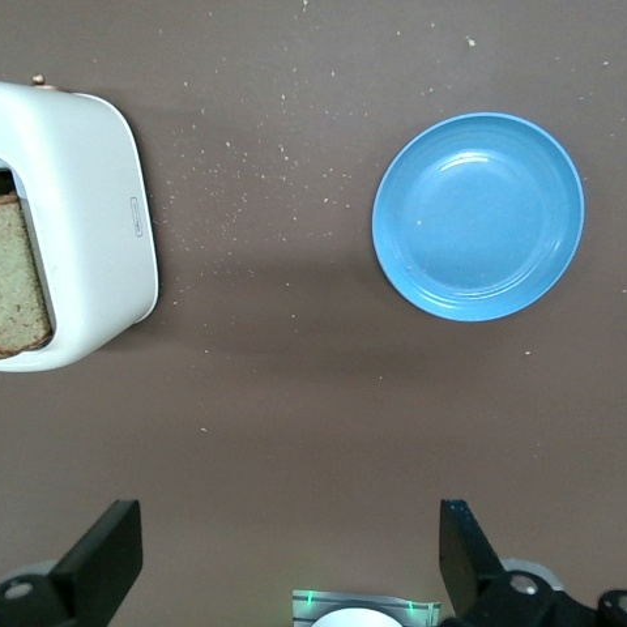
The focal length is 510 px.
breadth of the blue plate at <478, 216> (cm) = 19.8
